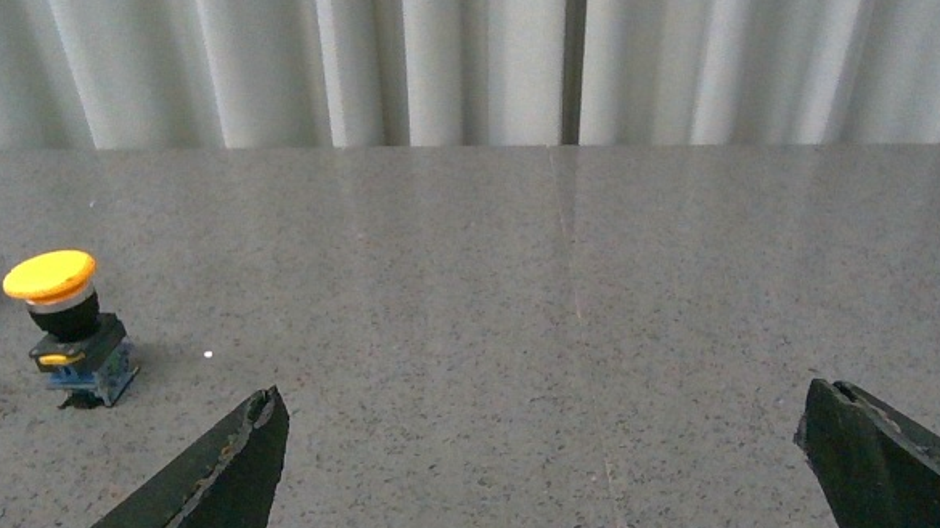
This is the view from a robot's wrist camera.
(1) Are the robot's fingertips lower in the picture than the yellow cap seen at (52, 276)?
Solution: Yes.
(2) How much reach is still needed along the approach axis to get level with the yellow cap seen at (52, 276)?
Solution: The fingertips would come level with the yellow cap seen at (52, 276) after a forward move of 0.173 m.
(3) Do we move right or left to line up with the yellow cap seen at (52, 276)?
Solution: Compared with the jaws, the yellow cap seen at (52, 276) is off to the left.
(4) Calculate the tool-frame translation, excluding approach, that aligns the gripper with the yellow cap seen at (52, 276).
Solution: To line the gripper up with the yellow cap seen at (52, 276) in its own frame, it should move 0.203 m to the left and 0.083 m down.
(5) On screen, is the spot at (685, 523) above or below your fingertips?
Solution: The spot at (685, 523) appears below the fingertips in the 2D image.
